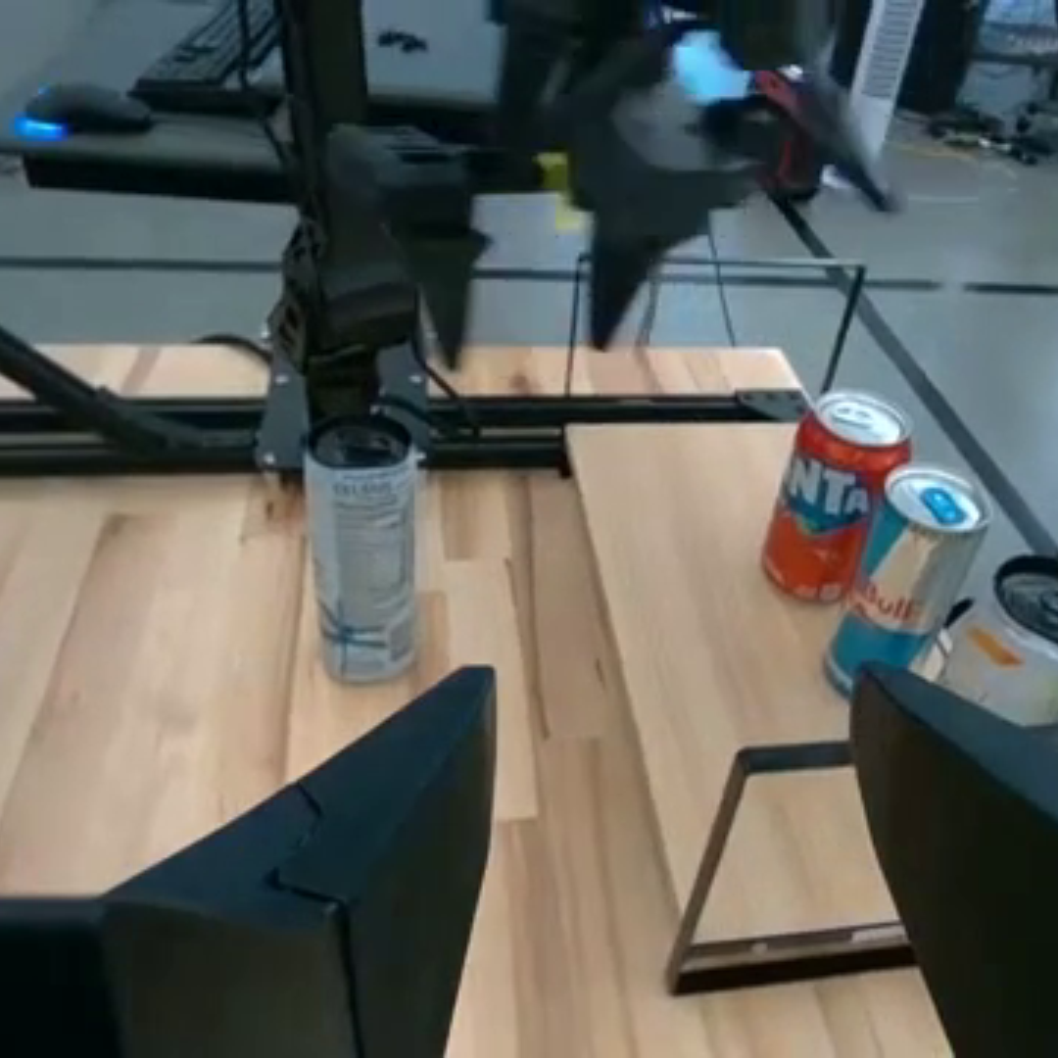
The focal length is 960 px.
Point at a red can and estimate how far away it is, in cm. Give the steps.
Position in the image: (853, 430)
Endpoints: (782, 590), (876, 397)
Size in the image = sqrt((876 - 782)^2 + (590 - 397)^2) = 215 px
True size: about 12.9 cm
Depth = focal length * true size / size in the image = 960 * 12.9 / 215 = 57.6 cm
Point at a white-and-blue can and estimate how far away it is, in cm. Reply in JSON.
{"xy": [927, 533], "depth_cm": 45.2}
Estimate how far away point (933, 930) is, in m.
0.086
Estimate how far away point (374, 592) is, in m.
0.522
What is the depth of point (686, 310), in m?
2.749
